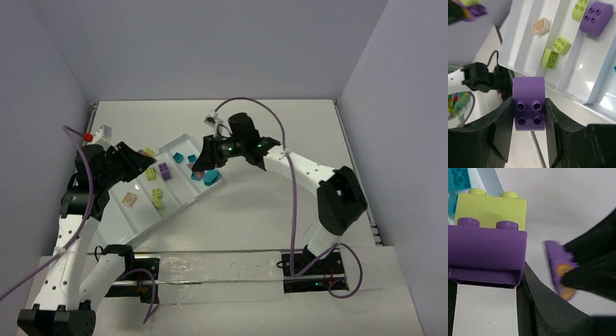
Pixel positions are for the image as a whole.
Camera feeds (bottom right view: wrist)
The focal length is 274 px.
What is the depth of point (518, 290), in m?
0.128
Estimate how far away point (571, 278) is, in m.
0.254
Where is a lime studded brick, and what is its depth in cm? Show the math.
Pixel: (490, 208)
Opposite edges: (457, 205), (525, 212)
Span in the image = sqrt((525 - 457)^2 + (212 - 205)^2) = 68 px
Physical span ≈ 3.0 cm
Depth = focal length * physical span / span in the image = 274 * 3.0 / 68 = 12.1 cm
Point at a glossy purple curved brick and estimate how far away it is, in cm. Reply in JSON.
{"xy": [485, 252], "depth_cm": 10.5}
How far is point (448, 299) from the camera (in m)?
0.110
